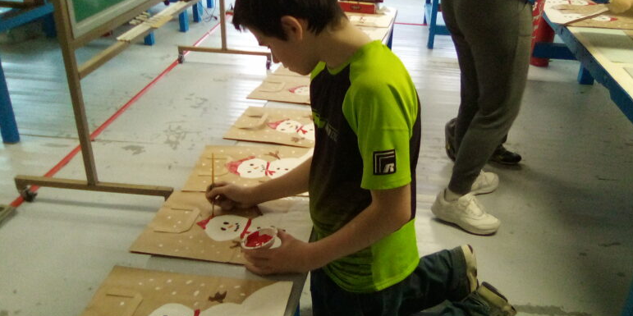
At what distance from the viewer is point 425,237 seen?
1644 millimetres

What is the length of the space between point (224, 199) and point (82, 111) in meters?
0.67

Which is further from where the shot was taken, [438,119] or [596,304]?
[438,119]

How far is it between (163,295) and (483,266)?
0.97 meters

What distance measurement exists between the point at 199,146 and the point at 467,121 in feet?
3.52

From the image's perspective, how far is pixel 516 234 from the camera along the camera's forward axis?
166 cm

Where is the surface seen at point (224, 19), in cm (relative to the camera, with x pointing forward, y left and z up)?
(295, 53, 80)

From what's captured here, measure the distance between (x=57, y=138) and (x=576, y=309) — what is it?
2.04 m

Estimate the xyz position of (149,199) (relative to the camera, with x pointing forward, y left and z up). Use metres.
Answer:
(1.80, 0.59, -0.15)

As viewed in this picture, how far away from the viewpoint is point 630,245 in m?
1.61

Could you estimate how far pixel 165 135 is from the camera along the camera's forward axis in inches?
86.1

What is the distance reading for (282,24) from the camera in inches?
31.4

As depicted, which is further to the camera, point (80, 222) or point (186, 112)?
point (186, 112)

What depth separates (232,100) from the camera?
8.30 ft

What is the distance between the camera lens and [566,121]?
240 centimetres

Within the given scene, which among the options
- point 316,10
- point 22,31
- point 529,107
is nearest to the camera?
point 316,10

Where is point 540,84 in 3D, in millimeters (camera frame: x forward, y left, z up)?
(2810, -1265, 412)

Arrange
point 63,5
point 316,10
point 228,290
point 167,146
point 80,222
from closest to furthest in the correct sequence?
point 316,10 < point 228,290 < point 63,5 < point 80,222 < point 167,146

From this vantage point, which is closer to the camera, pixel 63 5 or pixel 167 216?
pixel 167 216

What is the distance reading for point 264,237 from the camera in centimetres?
100

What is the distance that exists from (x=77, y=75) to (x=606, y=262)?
169 centimetres

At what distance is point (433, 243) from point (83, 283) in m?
1.04

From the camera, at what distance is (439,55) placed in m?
3.26
